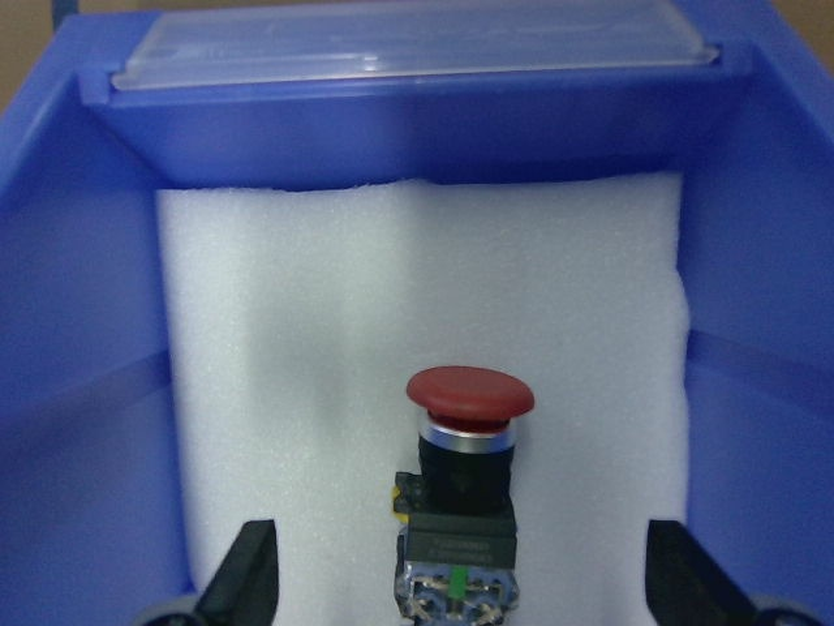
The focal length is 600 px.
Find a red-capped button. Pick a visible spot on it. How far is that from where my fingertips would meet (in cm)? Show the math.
Where the fingertips would meet: at (467, 532), depth: about 16.0 cm
Red-capped button: at (476, 398), depth: about 17.2 cm
Ahead = object depth - fingertip depth = 17.2 - 16.0 = 1.2 cm
Right of the fingertips: about 0.3 cm
Down from the fingertips: about -3.4 cm
Straight-line distance = sqrt(ahead^2 + right^2 + down^2) = sqrt(1.2^2 + 0.3^2 + (-3.4)^2) = 3.6 cm
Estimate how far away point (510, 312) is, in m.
0.20
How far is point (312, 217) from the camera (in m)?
0.20
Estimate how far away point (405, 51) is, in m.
0.16
